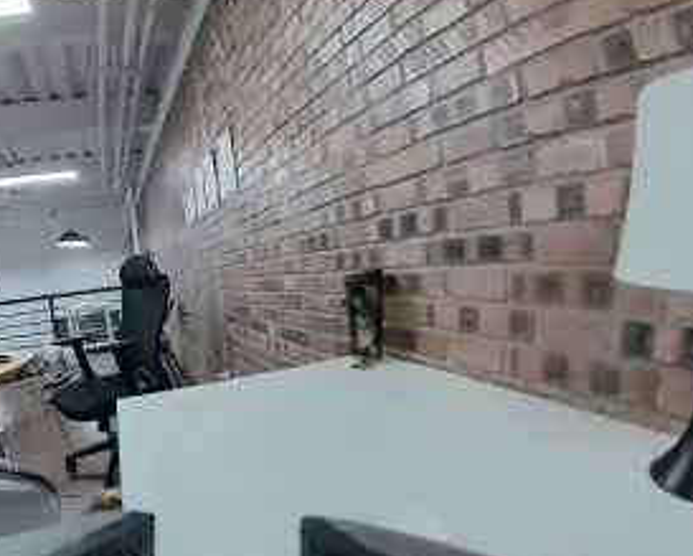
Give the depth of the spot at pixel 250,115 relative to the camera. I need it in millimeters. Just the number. 1476
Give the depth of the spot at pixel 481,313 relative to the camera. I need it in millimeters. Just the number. 701
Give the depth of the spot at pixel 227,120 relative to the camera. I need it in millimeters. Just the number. 1720
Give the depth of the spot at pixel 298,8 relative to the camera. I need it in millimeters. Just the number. 1088
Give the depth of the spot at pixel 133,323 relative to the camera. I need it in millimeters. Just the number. 1814
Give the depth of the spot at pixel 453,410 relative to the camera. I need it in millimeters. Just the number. 576
